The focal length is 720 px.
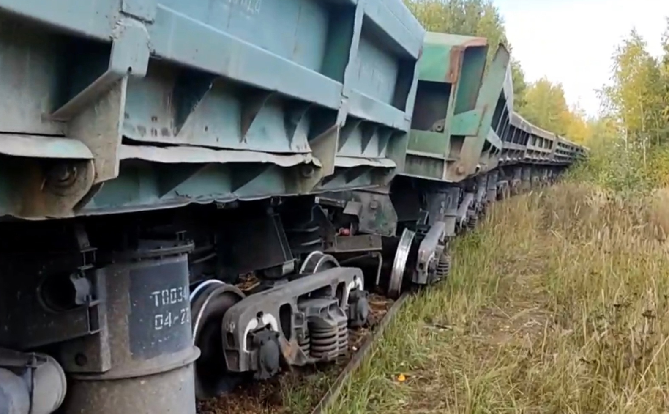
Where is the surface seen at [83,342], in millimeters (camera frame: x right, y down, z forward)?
(-791, 427, 2289)

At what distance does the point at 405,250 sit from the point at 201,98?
421cm

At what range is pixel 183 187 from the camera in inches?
86.8

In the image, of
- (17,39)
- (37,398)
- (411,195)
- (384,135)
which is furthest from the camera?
(411,195)

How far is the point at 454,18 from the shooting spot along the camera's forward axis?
46.7 metres

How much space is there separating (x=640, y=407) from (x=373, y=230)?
2.47 m

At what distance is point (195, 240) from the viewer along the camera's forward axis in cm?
343

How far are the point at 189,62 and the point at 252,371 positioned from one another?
177 centimetres

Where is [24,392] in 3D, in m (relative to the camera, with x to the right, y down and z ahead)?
(-0.87, 0.52, 2.04)

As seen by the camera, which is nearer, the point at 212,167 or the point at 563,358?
the point at 212,167

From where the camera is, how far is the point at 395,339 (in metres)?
4.77

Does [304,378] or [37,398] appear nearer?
[37,398]

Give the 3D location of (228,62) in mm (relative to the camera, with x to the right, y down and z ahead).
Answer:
(-305, -417, 2095)

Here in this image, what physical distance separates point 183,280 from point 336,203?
2.74 m

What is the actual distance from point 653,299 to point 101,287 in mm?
4328

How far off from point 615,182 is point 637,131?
17178 millimetres

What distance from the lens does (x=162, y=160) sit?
6.08 feet

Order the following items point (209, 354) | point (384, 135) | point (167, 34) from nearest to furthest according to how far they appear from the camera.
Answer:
point (167, 34)
point (209, 354)
point (384, 135)

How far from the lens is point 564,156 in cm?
2344

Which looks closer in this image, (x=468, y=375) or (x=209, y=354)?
(x=209, y=354)

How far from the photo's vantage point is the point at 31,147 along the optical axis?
1415mm

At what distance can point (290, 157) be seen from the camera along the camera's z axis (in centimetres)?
290

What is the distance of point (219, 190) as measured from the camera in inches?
98.4
